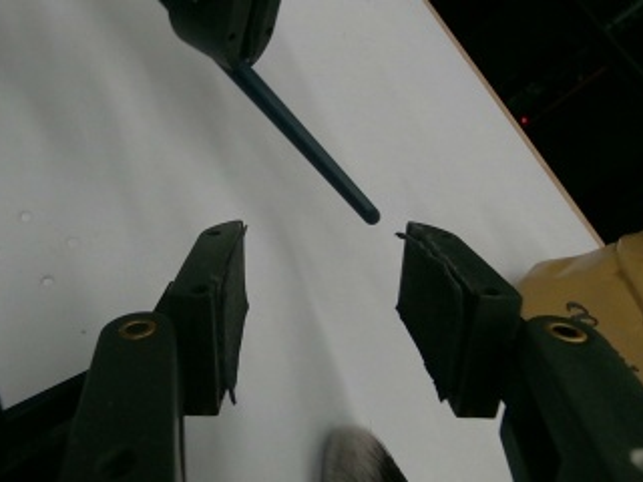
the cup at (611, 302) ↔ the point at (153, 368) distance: 225 millimeters
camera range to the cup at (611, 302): 215 millimeters
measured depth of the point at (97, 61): 171 millimeters
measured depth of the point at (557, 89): 1865 millimeters
